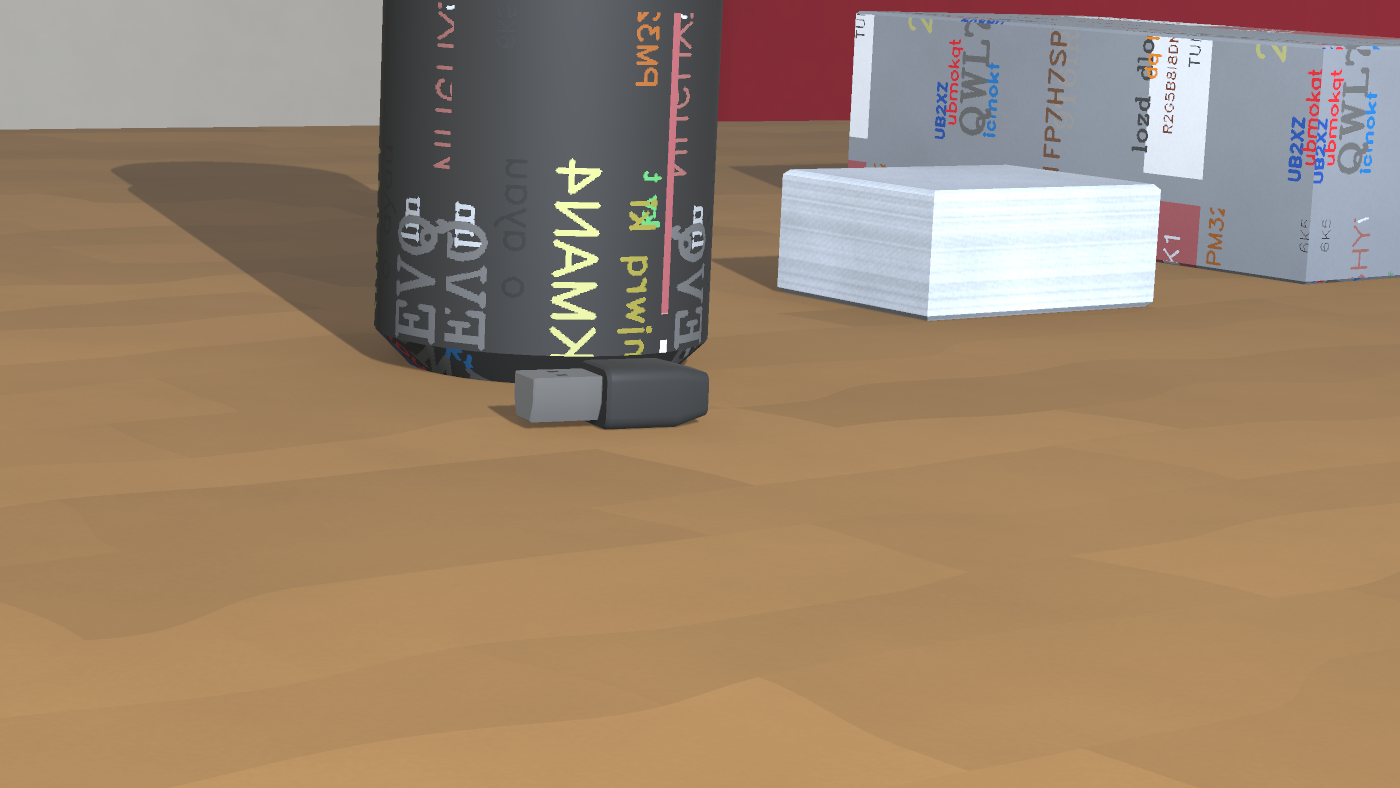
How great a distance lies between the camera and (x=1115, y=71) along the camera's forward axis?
74.6 centimetres

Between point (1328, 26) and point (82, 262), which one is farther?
point (1328, 26)

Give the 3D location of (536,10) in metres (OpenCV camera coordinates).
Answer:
(-0.028, -0.065, 0.485)

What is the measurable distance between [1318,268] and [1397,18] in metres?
2.86

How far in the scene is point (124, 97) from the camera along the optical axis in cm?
366.5

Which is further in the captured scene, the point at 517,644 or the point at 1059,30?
the point at 1059,30

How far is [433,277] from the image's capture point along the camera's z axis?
49.8 cm

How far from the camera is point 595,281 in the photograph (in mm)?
495

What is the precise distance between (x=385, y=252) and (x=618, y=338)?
46 mm

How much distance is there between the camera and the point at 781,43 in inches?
166.82

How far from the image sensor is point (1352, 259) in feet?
2.35

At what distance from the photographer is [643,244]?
498 mm

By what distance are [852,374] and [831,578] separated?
0.559 feet

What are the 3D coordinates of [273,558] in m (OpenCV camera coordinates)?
(-0.053, 0.021, 0.359)

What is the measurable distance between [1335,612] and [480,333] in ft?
0.61

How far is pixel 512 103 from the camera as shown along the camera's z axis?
48.8cm

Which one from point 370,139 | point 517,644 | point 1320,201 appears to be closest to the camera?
point 517,644
